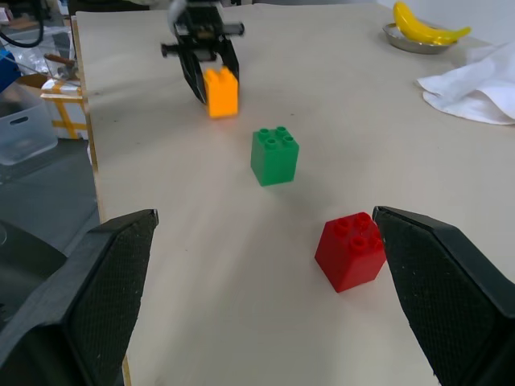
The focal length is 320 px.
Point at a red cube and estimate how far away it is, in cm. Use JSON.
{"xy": [350, 251], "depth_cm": 18.4}
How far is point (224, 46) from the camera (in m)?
0.366
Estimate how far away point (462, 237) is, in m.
0.073
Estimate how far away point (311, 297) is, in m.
0.201
